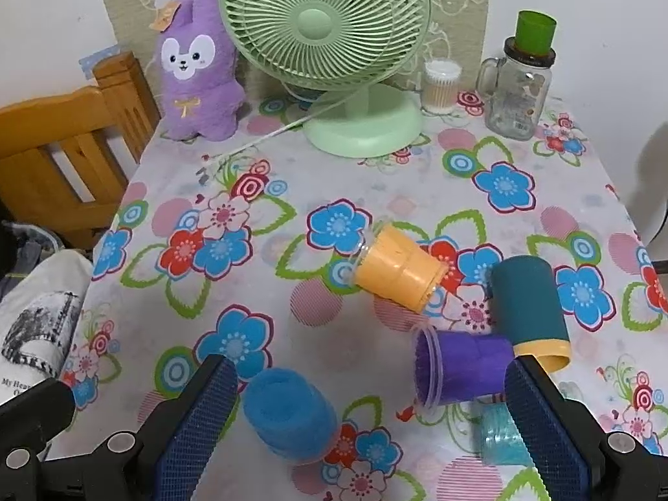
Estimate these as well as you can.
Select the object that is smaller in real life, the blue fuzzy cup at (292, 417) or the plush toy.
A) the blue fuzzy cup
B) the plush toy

A)

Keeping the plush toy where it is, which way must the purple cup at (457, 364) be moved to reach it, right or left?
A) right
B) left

B)

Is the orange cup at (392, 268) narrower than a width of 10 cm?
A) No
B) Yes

B)

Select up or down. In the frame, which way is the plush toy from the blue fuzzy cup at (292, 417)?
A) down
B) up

B)

